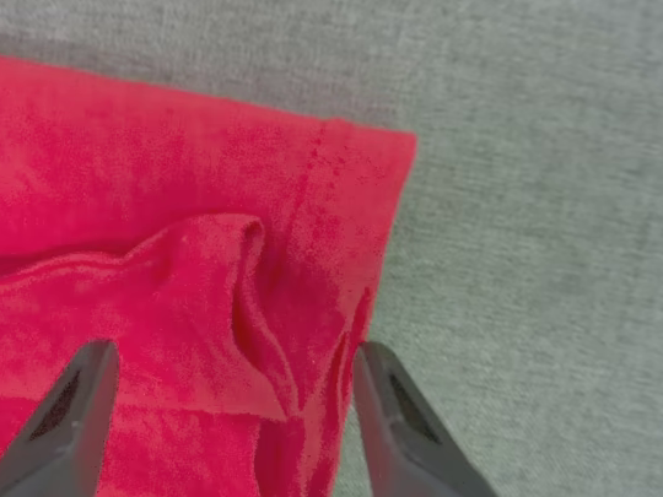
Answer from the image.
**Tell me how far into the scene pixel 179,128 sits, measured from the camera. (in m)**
About 0.111 meters.

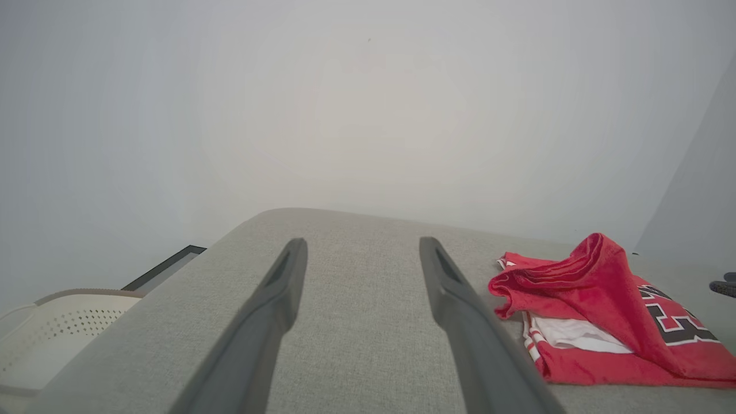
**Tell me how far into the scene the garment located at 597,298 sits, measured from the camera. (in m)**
About 0.285 meters.

